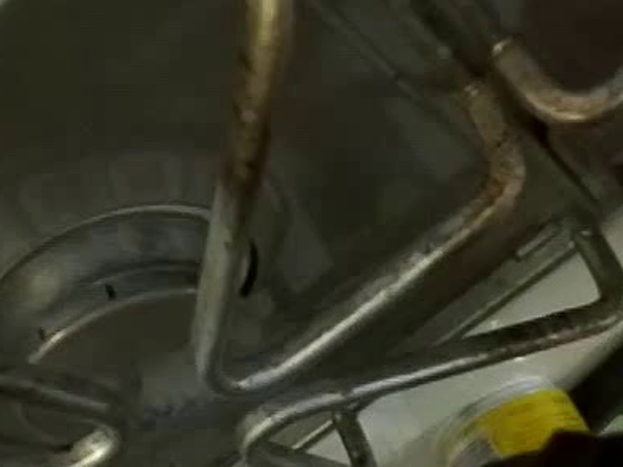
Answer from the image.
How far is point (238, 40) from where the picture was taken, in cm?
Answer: 24.8 cm
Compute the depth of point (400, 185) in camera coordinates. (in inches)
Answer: 11.9 in
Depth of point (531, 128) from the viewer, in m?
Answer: 0.297 m
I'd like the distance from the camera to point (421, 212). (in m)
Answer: 0.312 m
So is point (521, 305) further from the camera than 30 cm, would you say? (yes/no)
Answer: yes
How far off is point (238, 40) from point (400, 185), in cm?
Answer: 7.1 cm
